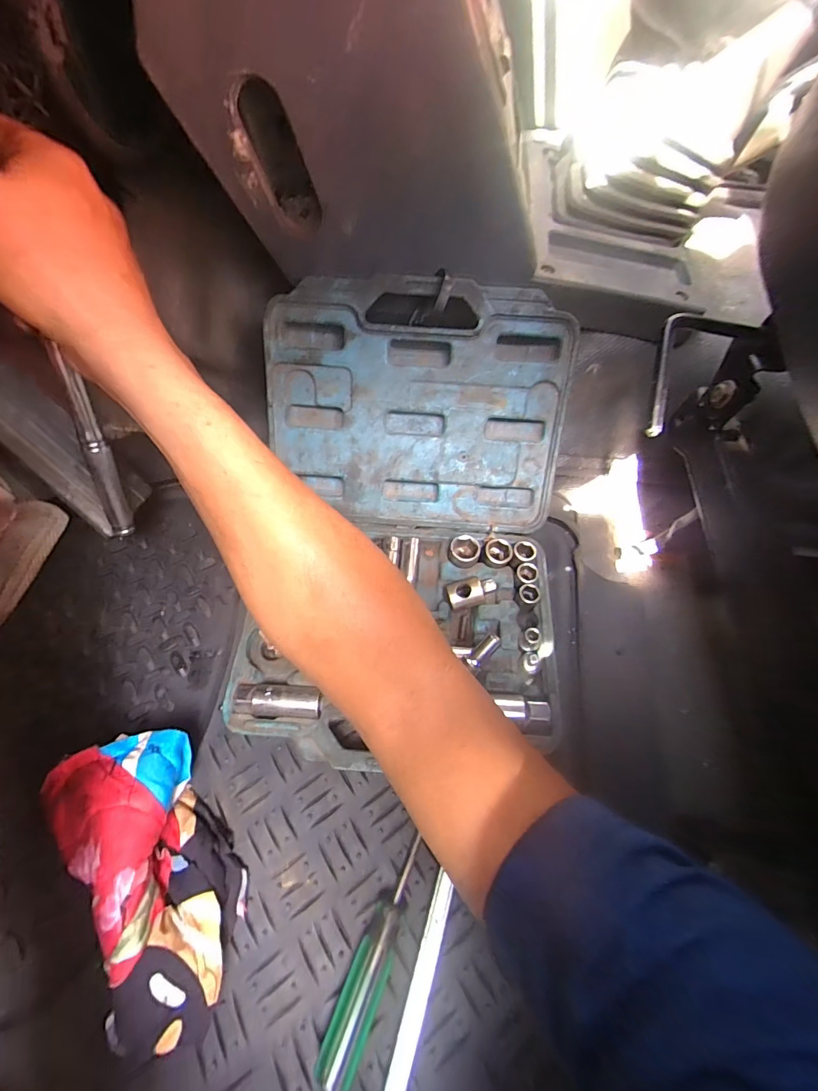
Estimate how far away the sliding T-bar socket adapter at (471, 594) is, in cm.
35.4
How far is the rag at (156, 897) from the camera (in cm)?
26.6
